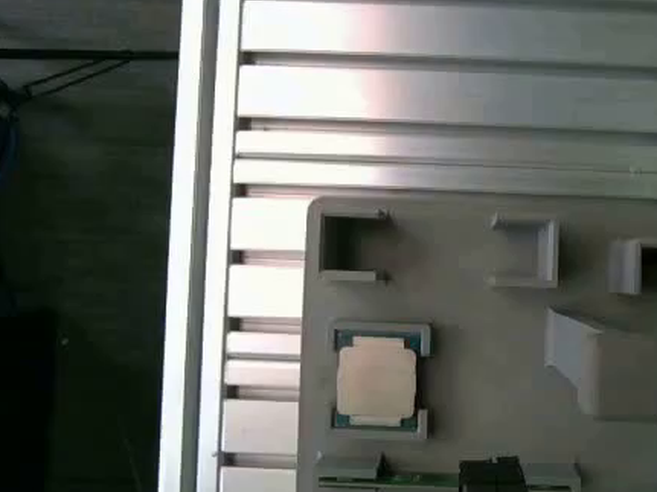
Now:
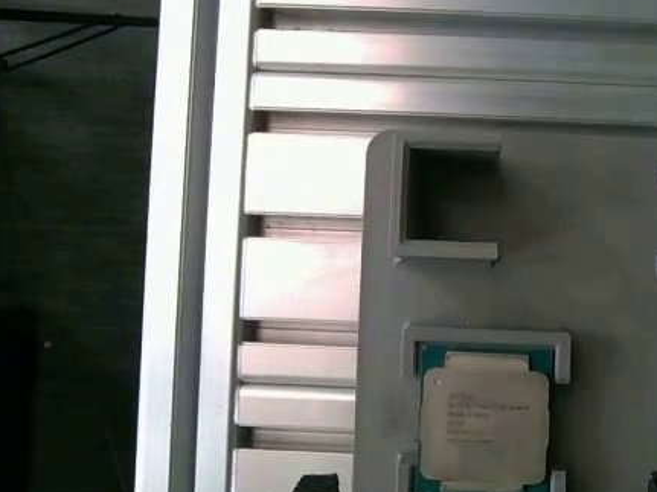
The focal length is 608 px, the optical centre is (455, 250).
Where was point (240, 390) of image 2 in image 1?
[228, 362]
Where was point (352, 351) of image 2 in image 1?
[298, 337]
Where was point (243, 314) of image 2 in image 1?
[230, 314]
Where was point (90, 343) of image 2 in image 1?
[102, 340]
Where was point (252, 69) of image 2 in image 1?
[235, 156]
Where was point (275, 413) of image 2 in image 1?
[251, 376]
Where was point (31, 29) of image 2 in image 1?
[53, 65]
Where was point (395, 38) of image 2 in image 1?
[329, 135]
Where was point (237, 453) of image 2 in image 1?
[226, 401]
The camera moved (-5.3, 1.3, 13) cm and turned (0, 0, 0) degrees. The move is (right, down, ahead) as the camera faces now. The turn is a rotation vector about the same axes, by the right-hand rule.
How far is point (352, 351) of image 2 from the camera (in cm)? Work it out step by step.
Same point in image 1: (298, 337)
Lens distortion: small
With the camera's turn undone = (298, 337) rotated by (0, 0, 0) degrees = (298, 337)
Disparity in x = 298 - 352 = -54 px
Pixels from centre = 298 - 455 = -157 px
Depth = (focal length · move right - pixels from centre · move ahead) / disparity = (608 · (-5.3) - (-157) · 13) / (-54) = (-3222.4 - (-2041)) / (-54) = -1181.4 / (-54) = 21.9 cm
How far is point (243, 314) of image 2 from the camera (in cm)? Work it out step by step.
Same point in image 1: (230, 314)
Lens distortion: small
With the camera's turn undone = (230, 314) rotated by (0, 0, 0) degrees = (230, 314)
Disparity in x = 230 - 243 = -13 px
Pixels from centre = 230 - 455 = -225 px
Depth = (focal length · move right - pixels from centre · move ahead) / disparity = (608 · (-5.3) - (-225) · 13) / (-13) = (-3222.4 - (-2925)) / (-13) = -297.4 / (-13) = 22.9 cm
